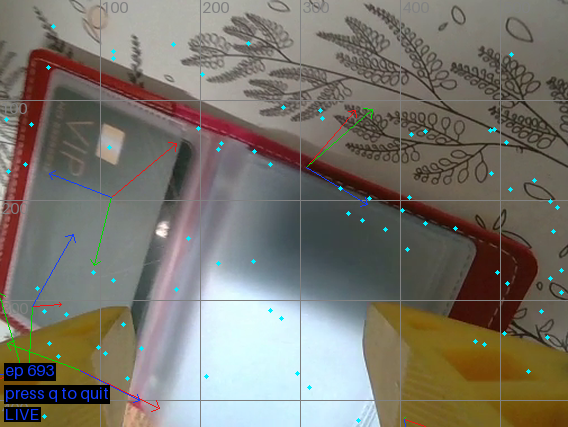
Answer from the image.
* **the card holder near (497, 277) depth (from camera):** 10.4 cm
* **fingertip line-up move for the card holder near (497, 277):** 6.0 cm right, 0.2 cm up
